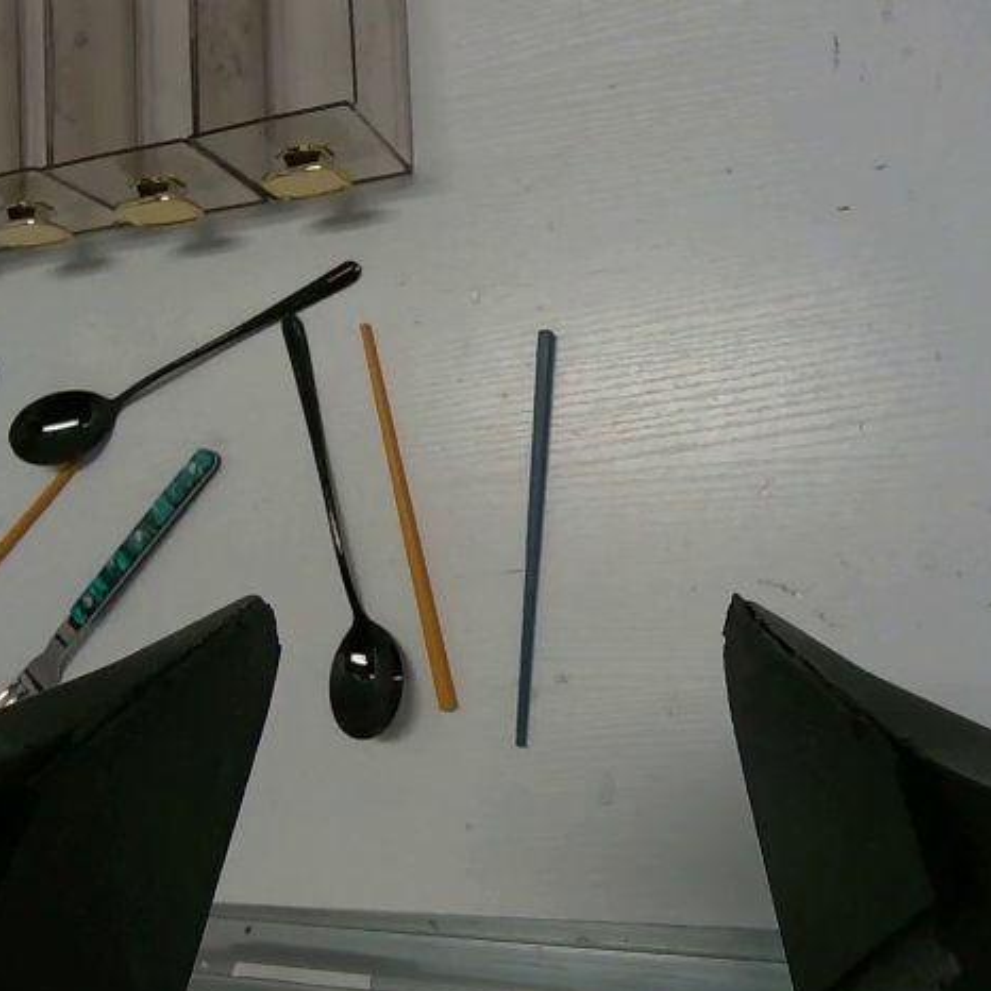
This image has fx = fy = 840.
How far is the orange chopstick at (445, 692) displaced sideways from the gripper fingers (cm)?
Left: 3.5 centimetres
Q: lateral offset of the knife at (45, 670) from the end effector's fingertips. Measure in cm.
Left: 25.4 centimetres
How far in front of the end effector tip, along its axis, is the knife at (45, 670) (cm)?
13.3 centimetres
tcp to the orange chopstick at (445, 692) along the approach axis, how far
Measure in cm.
10.0 centimetres
